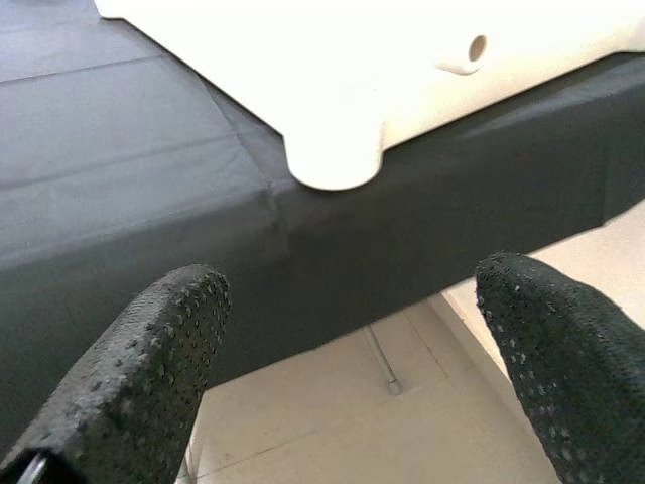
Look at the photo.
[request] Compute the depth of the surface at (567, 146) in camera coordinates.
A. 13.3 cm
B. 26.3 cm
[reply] B
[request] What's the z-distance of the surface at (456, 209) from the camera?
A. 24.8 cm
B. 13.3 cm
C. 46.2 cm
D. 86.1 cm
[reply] A
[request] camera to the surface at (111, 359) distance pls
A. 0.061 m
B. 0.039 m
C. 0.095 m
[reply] A
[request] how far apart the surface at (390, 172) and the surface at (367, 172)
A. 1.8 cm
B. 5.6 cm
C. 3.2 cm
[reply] A
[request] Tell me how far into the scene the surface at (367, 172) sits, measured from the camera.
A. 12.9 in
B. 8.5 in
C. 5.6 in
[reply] B
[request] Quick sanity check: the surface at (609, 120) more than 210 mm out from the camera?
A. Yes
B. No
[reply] A
